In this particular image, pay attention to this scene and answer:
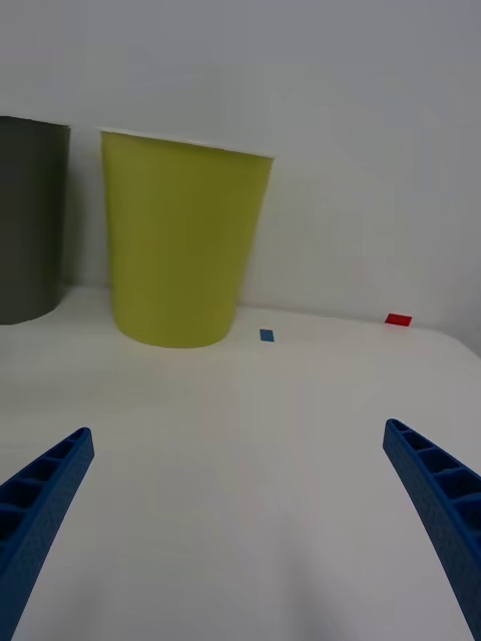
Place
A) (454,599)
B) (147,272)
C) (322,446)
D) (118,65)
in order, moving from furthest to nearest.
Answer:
(118,65) → (147,272) → (322,446) → (454,599)

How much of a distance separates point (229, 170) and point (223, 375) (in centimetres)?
21.5

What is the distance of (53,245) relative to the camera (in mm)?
489

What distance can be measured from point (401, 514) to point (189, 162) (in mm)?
352

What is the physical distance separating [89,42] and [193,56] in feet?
0.42

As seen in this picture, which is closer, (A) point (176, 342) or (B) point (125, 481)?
(B) point (125, 481)

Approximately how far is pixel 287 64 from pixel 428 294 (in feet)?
1.35

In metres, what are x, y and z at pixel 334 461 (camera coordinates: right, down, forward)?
(0.081, 0.119, 0.334)

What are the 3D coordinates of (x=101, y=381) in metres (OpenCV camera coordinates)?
(-0.137, 0.059, 0.390)

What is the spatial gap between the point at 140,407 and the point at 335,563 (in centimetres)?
20.4

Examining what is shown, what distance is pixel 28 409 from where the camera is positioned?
334mm

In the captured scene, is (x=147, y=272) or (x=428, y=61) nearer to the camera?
(x=147, y=272)

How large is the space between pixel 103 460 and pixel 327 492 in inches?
6.76

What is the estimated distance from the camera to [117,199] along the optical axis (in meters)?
0.42

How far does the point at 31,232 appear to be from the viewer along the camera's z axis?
17.45 inches

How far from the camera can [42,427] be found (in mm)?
316

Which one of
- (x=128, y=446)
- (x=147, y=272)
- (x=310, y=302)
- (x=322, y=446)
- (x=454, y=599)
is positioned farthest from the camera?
(x=310, y=302)

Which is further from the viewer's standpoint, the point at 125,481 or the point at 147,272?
the point at 147,272

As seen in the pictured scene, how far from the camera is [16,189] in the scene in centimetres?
40.6

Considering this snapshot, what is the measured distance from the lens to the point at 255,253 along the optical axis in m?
0.61

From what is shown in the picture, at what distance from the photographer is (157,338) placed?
469 millimetres

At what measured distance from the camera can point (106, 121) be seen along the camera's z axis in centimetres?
51.7

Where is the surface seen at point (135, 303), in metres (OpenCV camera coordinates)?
(-0.120, -0.020, 0.458)
